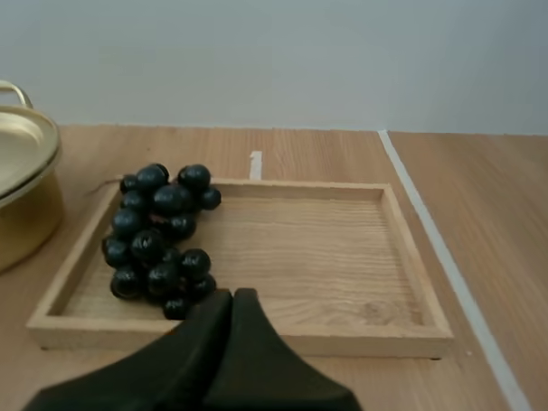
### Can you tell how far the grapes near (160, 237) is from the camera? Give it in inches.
9.0 inches

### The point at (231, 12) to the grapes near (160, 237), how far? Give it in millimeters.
275 millimeters

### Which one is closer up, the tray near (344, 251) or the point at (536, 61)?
the tray near (344, 251)

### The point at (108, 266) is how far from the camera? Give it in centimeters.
26.6 centimeters

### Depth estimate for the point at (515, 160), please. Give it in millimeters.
419 millimeters

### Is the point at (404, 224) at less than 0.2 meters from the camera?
no

